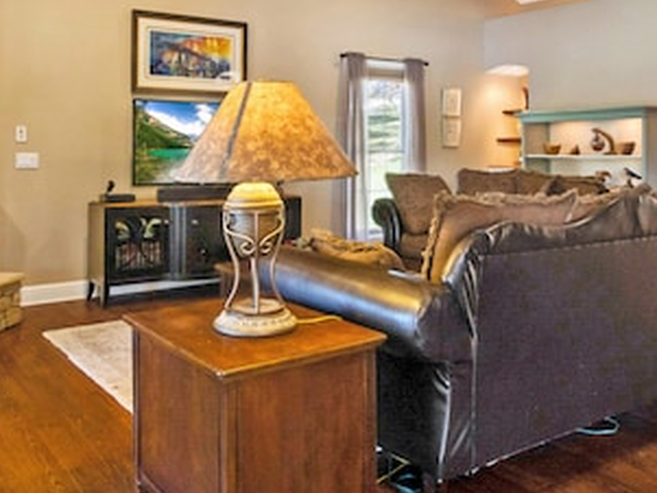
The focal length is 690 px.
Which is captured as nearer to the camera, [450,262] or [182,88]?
[450,262]

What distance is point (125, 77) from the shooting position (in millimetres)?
5686

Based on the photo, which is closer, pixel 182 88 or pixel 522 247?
pixel 522 247

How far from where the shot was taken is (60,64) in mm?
5336

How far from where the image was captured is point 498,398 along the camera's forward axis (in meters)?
2.49

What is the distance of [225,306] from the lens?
7.65 ft

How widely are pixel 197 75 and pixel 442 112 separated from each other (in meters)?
3.34

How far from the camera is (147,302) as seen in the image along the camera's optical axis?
5.75 meters

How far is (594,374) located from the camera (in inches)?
111

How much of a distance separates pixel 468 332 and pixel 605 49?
6.22m

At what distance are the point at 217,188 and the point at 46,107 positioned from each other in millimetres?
1561

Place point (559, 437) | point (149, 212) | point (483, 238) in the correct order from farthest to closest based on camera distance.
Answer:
1. point (149, 212)
2. point (559, 437)
3. point (483, 238)

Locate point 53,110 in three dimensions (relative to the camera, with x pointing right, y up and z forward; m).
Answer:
(-2.24, 1.11, 5.36)

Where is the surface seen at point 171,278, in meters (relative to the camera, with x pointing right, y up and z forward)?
(-1.30, -0.24, 5.67)

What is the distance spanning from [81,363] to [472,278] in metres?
2.65

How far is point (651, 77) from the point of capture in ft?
23.3

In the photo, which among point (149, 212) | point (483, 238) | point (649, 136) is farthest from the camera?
point (649, 136)

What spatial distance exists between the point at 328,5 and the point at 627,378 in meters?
5.22

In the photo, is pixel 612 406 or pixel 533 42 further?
pixel 533 42

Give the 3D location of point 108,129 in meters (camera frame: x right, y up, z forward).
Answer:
(-1.88, 1.00, 5.66)

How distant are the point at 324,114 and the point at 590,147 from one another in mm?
3094

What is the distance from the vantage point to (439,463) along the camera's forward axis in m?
2.37

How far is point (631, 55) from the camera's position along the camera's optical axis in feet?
23.7
